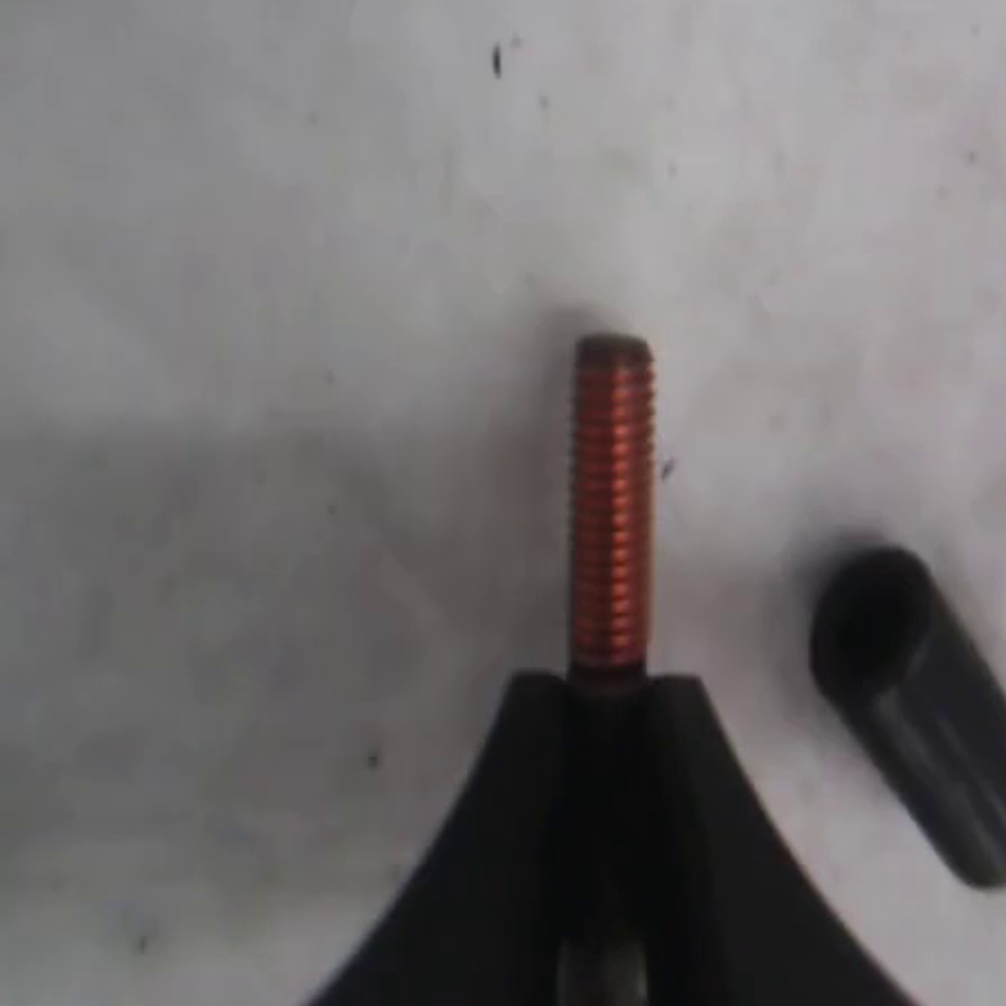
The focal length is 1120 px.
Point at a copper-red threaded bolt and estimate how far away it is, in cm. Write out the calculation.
Pixel: (611, 495)
Opposite edges: (611, 679), (615, 335)
Span in the image = sqrt((615 - 611)^2 + (679 - 335)^2) = 344 px
True span: about 3.5 cm
Depth = focal length * true span / span in the image = 1120 * 3.5 / 344 = 11.4 cm
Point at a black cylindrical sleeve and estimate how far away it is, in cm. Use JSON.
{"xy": [937, 717], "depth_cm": 12.9}
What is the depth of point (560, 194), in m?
0.114
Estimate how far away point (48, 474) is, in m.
0.123
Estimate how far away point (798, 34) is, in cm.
10.8
